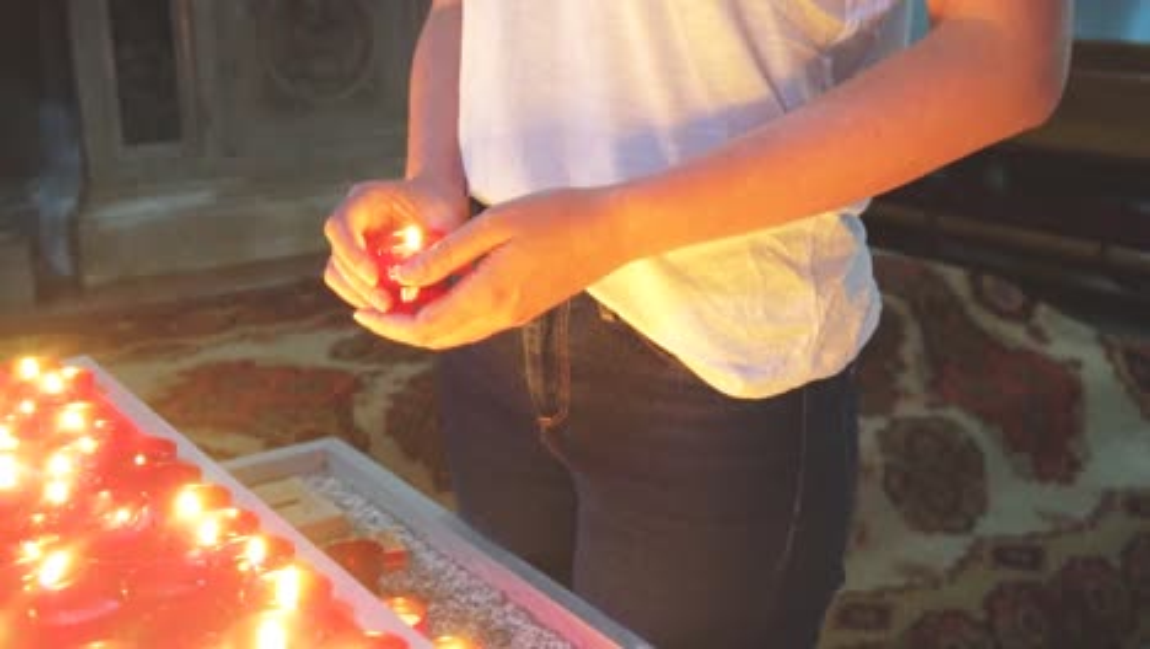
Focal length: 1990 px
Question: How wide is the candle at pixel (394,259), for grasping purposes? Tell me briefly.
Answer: 0.050m wide.

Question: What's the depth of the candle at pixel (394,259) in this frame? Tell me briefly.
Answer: 1.192m, roughly.

